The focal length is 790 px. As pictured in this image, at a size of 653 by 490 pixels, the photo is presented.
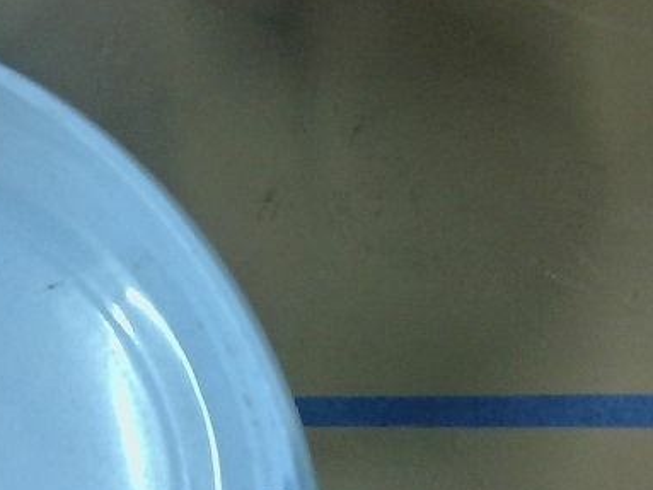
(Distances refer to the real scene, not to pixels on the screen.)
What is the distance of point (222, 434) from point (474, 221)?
0.092 meters

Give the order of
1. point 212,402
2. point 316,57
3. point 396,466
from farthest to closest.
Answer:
1. point 396,466
2. point 316,57
3. point 212,402

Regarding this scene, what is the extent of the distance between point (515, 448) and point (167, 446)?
105mm

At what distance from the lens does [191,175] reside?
230 millimetres

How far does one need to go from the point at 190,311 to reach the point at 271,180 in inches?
2.49

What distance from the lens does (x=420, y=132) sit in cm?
21.8

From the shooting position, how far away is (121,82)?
228 mm

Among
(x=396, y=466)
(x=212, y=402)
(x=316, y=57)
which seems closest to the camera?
(x=212, y=402)

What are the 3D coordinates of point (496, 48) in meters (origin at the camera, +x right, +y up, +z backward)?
(0.043, 0.050, -0.210)

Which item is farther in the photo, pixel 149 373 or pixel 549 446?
pixel 549 446

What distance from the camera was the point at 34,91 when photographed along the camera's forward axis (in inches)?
6.68

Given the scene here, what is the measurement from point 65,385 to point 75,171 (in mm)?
53

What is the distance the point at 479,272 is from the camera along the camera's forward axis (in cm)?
22.4

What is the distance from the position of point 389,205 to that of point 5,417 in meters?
0.116

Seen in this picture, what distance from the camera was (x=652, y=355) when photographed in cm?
22.2

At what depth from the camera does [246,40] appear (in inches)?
8.64

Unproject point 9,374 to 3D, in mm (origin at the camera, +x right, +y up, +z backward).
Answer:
(-78, -32, -189)

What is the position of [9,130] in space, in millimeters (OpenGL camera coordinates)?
(-71, 26, -173)

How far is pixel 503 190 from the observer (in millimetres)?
218

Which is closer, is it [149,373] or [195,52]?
[149,373]

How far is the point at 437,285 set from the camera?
0.226 metres

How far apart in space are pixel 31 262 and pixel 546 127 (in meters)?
0.135

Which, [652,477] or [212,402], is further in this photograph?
[652,477]
